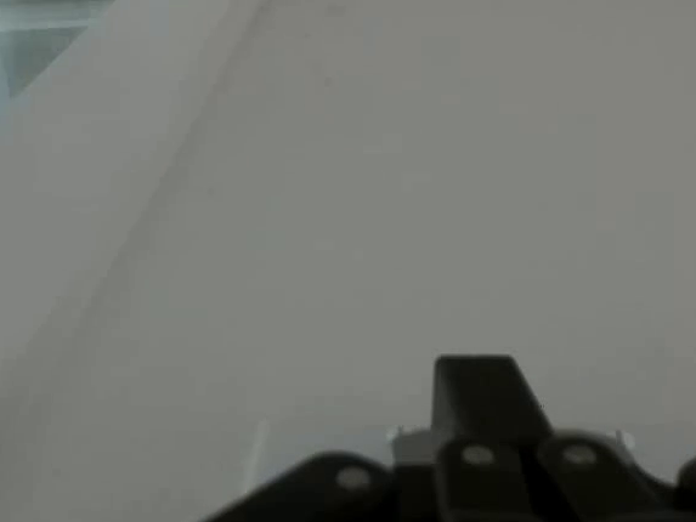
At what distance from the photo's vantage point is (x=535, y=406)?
14.7cm

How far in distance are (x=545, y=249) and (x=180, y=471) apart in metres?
0.132

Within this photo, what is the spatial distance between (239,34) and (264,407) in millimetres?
293

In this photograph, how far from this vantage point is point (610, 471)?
4.86 inches

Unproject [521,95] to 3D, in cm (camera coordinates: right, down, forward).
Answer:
(7.1, -6.7, 37.4)

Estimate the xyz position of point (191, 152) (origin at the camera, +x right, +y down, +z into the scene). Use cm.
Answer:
(-6.1, -4.2, 34.9)

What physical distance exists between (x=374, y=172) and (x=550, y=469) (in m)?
0.208

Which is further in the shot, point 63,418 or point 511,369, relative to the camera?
point 63,418

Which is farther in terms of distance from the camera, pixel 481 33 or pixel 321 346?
pixel 481 33

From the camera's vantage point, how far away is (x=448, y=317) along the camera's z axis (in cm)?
24.3

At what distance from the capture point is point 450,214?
0.292m

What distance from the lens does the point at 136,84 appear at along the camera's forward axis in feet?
1.328

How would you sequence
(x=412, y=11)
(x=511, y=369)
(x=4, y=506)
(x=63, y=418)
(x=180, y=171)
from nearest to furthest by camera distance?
1. (x=511, y=369)
2. (x=4, y=506)
3. (x=63, y=418)
4. (x=180, y=171)
5. (x=412, y=11)

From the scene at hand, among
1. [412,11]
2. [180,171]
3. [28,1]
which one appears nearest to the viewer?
[180,171]

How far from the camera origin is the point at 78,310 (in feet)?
0.845

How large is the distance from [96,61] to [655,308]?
0.978 feet

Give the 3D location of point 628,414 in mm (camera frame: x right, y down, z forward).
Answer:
(64, 36, 206)

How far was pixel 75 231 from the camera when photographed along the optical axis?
291mm

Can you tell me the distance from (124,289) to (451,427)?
0.487 ft

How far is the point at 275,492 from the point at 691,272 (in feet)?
0.583

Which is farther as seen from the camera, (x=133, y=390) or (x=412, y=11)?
(x=412, y=11)

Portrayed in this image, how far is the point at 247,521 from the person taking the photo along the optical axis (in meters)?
0.108

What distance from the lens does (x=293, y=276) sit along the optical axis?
0.875 feet
